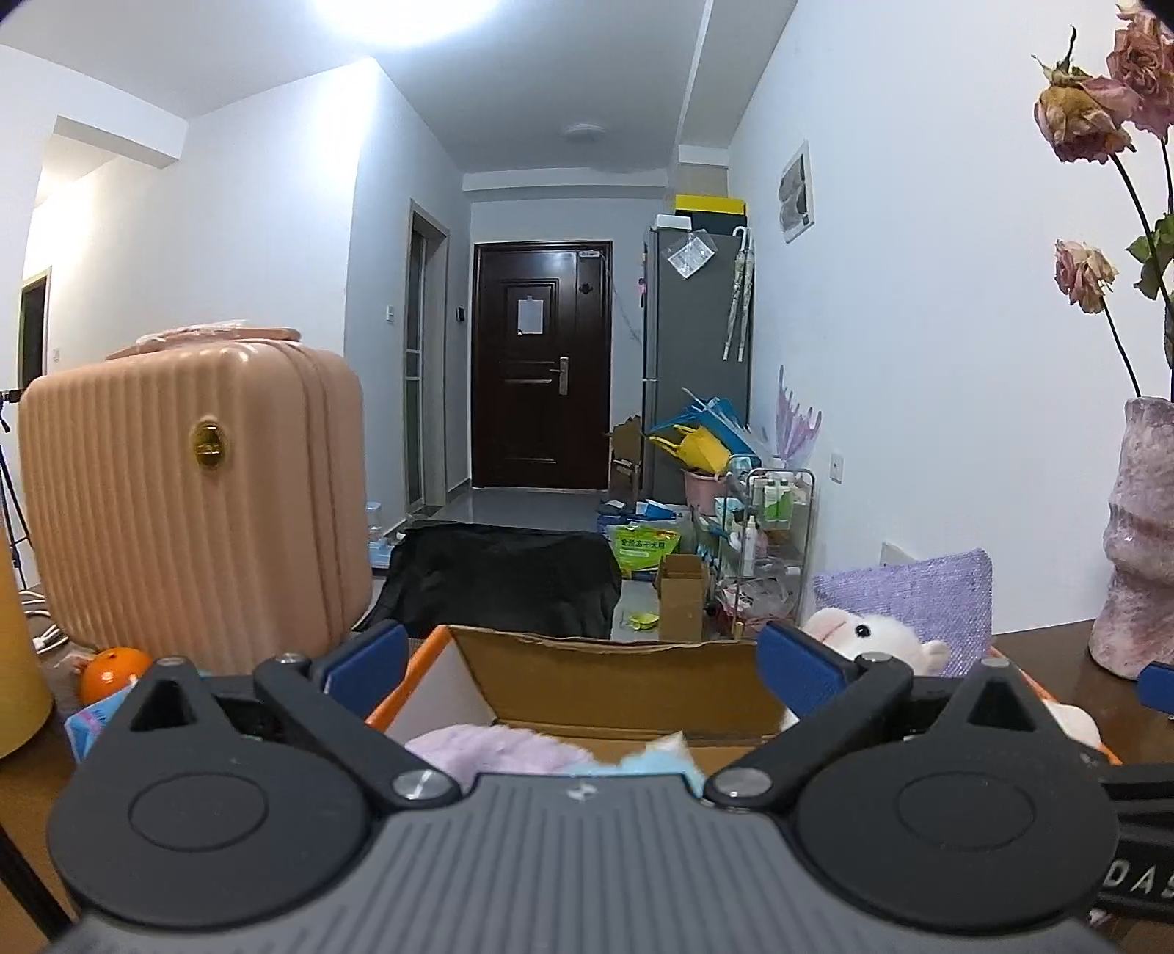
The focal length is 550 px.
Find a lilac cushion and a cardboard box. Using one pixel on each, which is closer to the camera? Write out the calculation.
Lilac cushion: pixel (939, 597), depth: about 21.7 cm
Cardboard box: pixel (682, 581), depth: about 196.2 cm
Comparison: 21.7 < 196.2
Closer to the camera: lilac cushion
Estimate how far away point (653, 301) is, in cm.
272.2
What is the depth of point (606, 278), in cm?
433.9
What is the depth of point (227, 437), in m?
0.26
